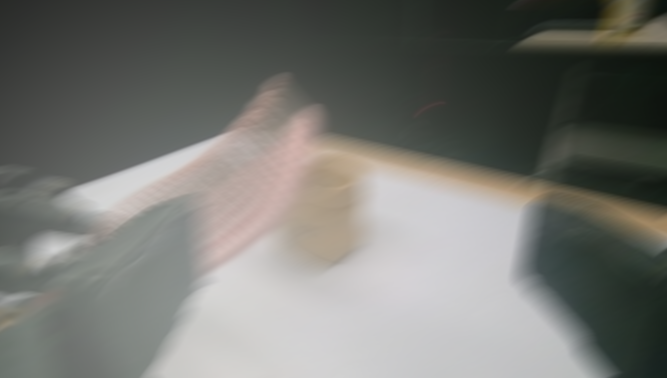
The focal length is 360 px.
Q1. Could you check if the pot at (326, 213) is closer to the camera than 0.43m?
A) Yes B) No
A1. A)

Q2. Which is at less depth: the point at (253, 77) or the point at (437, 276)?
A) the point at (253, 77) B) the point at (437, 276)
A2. B)

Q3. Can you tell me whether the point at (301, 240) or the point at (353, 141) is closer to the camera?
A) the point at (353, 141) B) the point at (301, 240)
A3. B)

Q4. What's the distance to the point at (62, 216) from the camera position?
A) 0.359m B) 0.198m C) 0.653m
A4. B)

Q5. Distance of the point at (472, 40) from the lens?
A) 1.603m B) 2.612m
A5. A)

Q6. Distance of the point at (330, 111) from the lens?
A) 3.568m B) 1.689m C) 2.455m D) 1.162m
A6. B)

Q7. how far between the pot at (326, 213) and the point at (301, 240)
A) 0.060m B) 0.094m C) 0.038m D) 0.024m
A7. C)

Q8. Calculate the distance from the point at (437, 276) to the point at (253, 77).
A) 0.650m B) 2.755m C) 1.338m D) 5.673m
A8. C)

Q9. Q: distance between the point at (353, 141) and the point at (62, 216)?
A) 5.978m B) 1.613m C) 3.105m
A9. B)

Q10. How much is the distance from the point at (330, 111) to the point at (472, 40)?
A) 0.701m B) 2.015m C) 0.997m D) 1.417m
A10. A)

